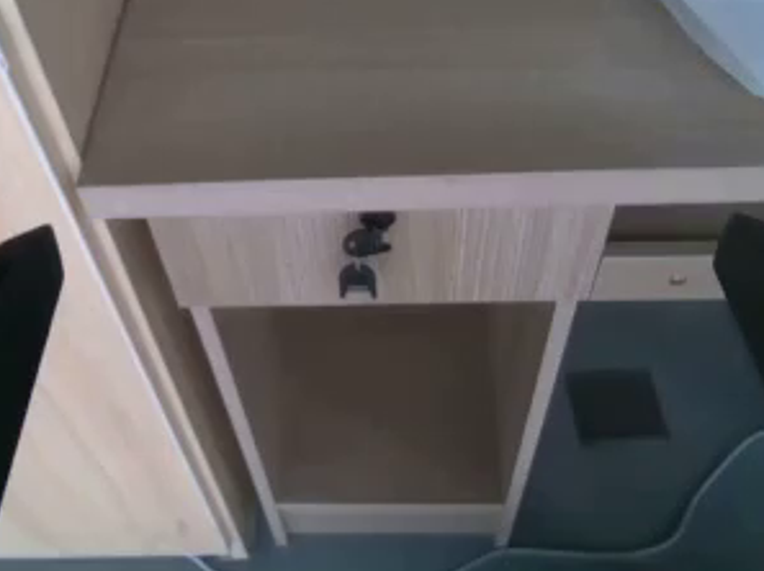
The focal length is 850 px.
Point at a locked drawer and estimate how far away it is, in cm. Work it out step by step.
Location: (451, 255)
Edge pixels: (166, 262), (598, 253)
Span in the image = sqrt((598 - 166)^2 + (262 - 253)^2) = 432 px
Real span: about 28.0 cm
Depth = focal length * real span / span in the image = 850 * 28.0 / 432 = 55.1 cm
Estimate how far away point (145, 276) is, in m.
0.593
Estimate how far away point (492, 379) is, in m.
1.024
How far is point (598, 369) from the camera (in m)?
1.151
